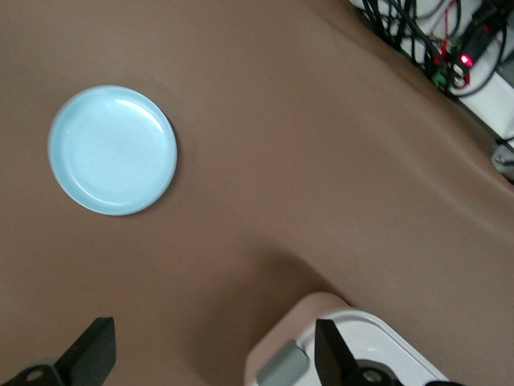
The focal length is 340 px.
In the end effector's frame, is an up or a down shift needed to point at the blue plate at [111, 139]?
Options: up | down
up
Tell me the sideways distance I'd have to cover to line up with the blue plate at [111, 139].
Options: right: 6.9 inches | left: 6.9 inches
left: 6.9 inches
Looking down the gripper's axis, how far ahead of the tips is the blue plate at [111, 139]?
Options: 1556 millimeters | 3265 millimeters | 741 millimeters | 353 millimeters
353 millimeters
